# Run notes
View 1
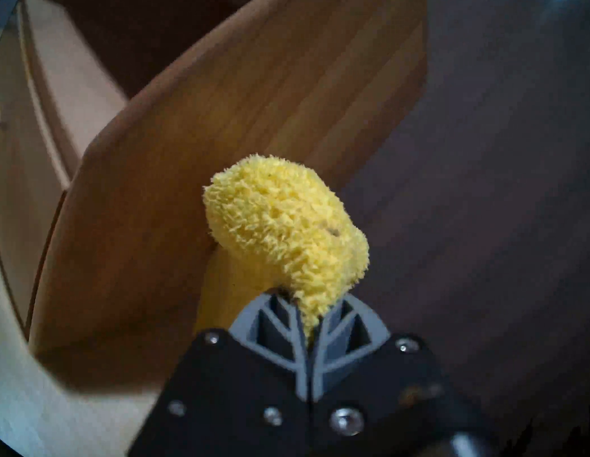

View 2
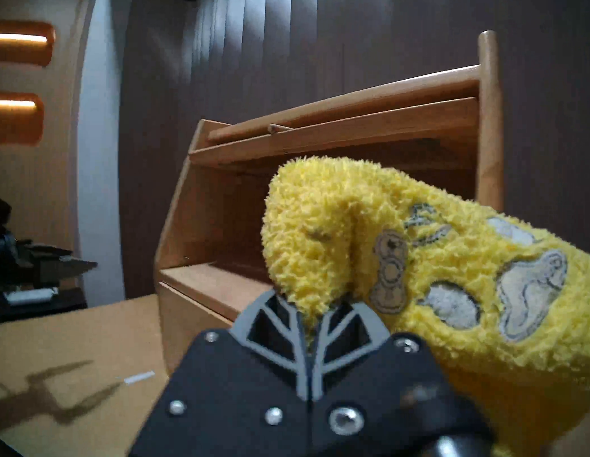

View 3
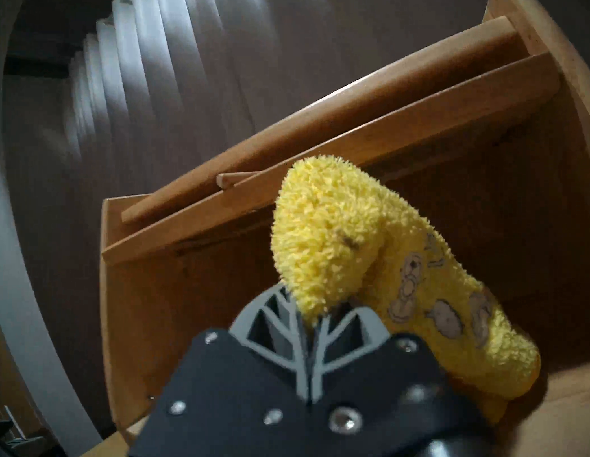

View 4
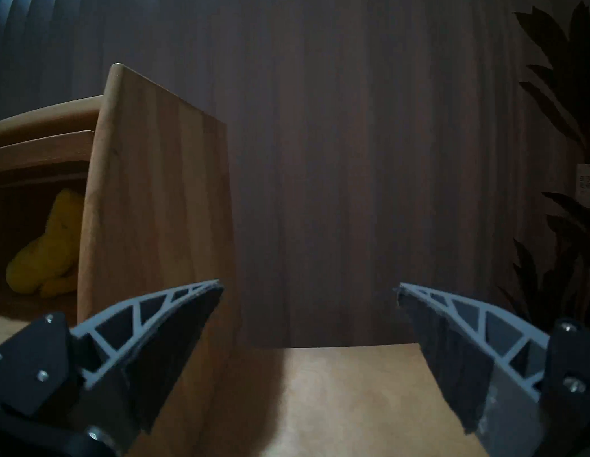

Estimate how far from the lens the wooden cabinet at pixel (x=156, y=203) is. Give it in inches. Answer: 9.9
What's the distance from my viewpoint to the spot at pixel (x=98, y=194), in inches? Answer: 7.1
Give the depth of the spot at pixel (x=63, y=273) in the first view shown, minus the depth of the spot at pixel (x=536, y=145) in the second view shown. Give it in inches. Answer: -21.7
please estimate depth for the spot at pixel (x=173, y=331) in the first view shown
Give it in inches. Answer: 11.6
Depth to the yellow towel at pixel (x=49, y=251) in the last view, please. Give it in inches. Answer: 11.2
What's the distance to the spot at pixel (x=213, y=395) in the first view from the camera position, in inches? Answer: 2.4
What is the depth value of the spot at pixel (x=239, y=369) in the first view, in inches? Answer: 2.7
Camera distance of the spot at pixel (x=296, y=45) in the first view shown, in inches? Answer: 5.7
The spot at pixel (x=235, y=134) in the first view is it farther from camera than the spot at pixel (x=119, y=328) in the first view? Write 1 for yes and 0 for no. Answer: 0
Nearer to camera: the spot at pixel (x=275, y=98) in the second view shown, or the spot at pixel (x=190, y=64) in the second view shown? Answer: spot at pixel (x=275, y=98) in the second view shown
